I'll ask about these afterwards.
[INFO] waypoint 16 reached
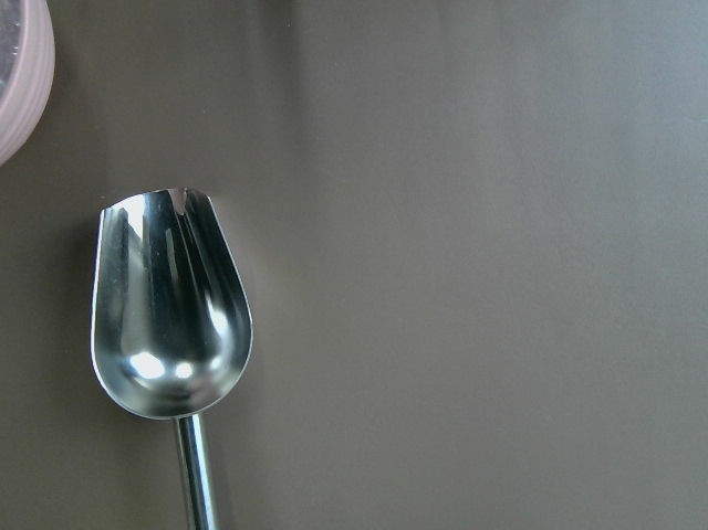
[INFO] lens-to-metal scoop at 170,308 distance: 32.3cm.
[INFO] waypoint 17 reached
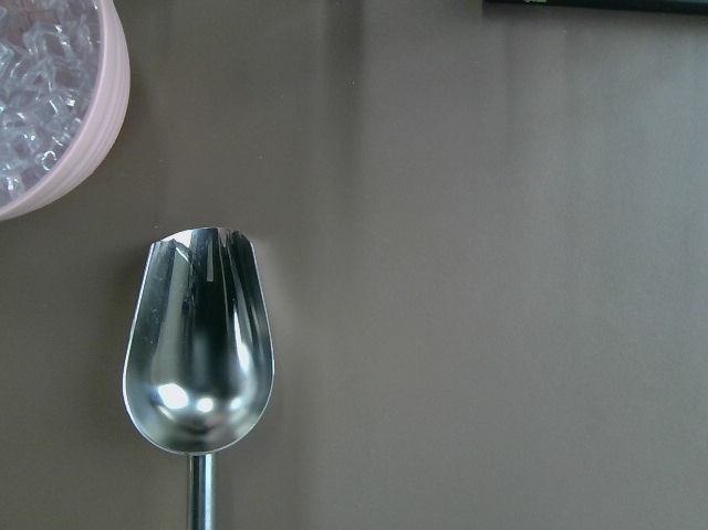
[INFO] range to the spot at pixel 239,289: 33.9cm.
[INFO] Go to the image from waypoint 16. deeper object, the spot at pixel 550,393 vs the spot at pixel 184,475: The spot at pixel 550,393.
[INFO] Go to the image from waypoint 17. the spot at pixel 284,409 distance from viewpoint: 36.1cm.
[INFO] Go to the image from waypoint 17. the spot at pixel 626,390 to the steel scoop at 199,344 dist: 29.2cm.
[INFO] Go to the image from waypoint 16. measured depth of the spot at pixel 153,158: 34.5cm.
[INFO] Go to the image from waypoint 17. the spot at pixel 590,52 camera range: 35.0cm.
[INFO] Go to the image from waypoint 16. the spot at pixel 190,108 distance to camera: 34.6cm.
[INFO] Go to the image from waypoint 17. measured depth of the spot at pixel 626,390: 35.3cm.
